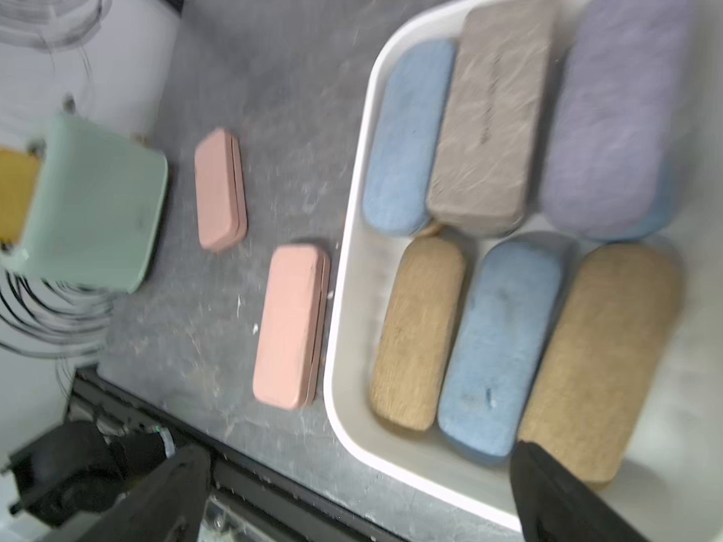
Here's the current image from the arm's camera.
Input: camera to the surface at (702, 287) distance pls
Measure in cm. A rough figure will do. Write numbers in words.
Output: twenty centimetres
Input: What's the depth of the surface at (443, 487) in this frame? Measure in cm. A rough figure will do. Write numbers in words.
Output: twenty-two centimetres
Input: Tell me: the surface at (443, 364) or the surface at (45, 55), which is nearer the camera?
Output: the surface at (443, 364)
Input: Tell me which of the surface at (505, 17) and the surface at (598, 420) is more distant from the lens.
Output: the surface at (505, 17)
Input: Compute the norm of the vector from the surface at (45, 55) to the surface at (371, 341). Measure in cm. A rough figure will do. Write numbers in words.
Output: seventy-one centimetres
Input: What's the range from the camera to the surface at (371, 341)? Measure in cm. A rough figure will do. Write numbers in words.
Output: thirty-one centimetres
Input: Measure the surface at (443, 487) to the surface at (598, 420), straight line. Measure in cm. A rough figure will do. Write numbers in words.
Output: eleven centimetres
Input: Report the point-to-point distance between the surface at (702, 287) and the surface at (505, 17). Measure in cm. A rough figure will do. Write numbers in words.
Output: twenty-two centimetres
